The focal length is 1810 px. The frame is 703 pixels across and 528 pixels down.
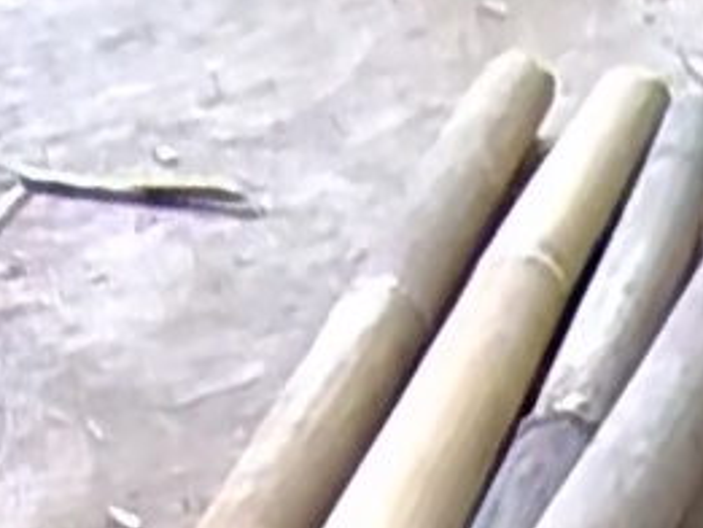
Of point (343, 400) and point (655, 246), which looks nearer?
point (343, 400)

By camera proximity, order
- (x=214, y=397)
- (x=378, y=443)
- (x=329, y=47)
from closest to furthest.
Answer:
(x=378, y=443) → (x=214, y=397) → (x=329, y=47)

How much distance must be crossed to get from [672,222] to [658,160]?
90 millimetres

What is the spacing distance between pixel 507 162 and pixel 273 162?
0.564 feet

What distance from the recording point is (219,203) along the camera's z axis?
1.208 meters

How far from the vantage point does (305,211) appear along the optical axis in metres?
1.196

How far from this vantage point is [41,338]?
107.8cm

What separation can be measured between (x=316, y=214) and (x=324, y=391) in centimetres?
28.4

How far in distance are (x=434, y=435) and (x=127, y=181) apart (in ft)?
1.415

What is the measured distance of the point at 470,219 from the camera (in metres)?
1.104

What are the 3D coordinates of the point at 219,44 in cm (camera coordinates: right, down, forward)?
(-10.7, -17.8, 146.8)

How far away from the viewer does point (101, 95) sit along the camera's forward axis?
4.544 ft

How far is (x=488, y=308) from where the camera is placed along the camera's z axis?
989 millimetres

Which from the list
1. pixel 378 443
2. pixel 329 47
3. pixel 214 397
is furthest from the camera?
pixel 329 47

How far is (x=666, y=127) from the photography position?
1.189 meters

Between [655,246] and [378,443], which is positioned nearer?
[378,443]

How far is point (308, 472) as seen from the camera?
859mm

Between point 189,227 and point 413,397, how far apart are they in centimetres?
32.4

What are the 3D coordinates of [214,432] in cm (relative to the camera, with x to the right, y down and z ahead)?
(-7.6, 9.3, 99.6)

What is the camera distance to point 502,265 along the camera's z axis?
3.394 ft

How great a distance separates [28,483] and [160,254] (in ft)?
0.793

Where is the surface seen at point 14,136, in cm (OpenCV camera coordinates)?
(-24.6, -9.4, 131.1)
